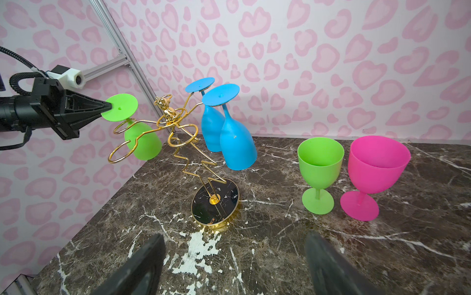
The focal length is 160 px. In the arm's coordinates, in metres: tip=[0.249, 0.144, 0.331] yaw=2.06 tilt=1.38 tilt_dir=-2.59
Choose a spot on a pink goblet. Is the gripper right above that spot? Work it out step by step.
Pink goblet: pixel (380, 157)
Where the gripper would land: below the image
Offset right in the image: about 0.252 m
Offset up in the image: about 0.206 m
Image right, in the arm's axes = (cos(yaw), sin(yaw)) = (cos(2.06), sin(2.06)) = (-0.470, 0.883)
Image up, in the arm's axes = (-sin(yaw), cos(yaw)) = (-0.883, -0.470)
Move = offset right * image right + offset up * image up = 0.252 * (-0.470, 0.883) + 0.206 * (-0.883, -0.470) = (-0.300, 0.126) m
Goal = tip + move = (0.249, 0.144) + (-0.300, 0.126) = (-0.051, 0.270) m
Distance to move = sqrt((-0.300)^2 + 0.126^2) = 0.325 m
Lined up (within 0.02 m)? 0.325 >= 0.02, so no
